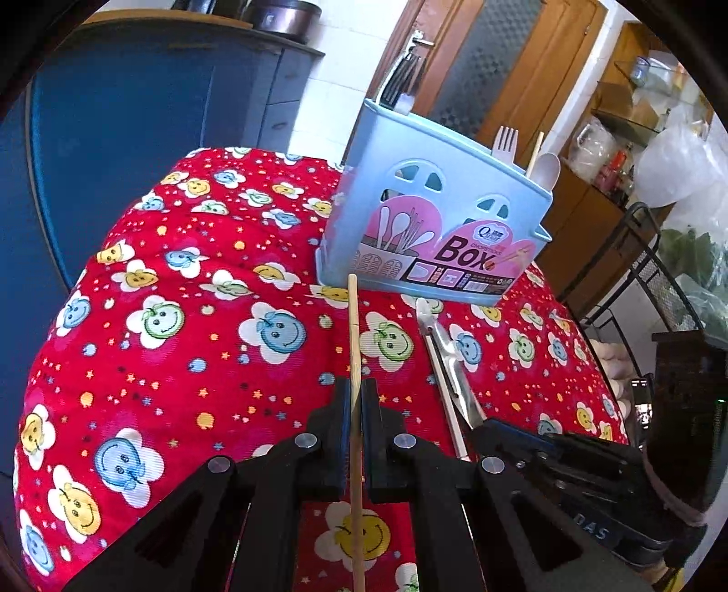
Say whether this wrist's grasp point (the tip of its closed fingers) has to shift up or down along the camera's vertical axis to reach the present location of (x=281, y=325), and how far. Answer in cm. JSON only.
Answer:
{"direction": "up", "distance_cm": 2.7}

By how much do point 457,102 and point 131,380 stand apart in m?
1.46

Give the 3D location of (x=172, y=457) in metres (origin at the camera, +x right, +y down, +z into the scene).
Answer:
(-0.089, 0.070, 0.100)

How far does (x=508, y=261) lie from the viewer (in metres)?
0.22

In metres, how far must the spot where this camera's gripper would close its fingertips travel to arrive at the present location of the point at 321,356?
0.04

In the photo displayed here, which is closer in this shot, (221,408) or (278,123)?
(221,408)

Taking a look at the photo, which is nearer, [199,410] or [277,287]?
[199,410]

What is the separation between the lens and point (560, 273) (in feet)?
2.73

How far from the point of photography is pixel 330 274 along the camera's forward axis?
21.3cm

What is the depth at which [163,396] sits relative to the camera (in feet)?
0.38

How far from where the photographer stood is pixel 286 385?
5.93 inches

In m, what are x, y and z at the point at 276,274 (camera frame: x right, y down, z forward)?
(-0.065, -0.030, 0.214)

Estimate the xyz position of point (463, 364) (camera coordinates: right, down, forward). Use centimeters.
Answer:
(8.1, 4.1, 20.5)

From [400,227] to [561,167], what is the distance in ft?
4.19

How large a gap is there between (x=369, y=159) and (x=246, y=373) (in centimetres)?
14.0

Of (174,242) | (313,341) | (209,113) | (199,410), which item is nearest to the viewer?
(199,410)

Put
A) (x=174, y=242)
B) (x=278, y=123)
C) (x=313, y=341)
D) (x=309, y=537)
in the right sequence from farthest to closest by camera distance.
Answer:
(x=278, y=123), (x=174, y=242), (x=313, y=341), (x=309, y=537)

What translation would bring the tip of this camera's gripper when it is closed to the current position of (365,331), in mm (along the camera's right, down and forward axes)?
(5, -22, 53)

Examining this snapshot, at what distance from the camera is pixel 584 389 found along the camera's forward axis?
236 mm

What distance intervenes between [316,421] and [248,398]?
65mm

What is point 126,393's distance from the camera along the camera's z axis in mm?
107

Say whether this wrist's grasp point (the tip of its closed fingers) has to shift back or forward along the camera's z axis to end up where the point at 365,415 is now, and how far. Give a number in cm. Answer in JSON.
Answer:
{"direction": "back", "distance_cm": 3.9}

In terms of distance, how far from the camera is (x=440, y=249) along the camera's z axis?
193 millimetres

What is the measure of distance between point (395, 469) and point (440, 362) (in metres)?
0.13

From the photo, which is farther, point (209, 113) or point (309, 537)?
point (209, 113)

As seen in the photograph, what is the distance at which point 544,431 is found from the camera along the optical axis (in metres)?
0.19

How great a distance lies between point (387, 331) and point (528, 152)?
1.45 meters
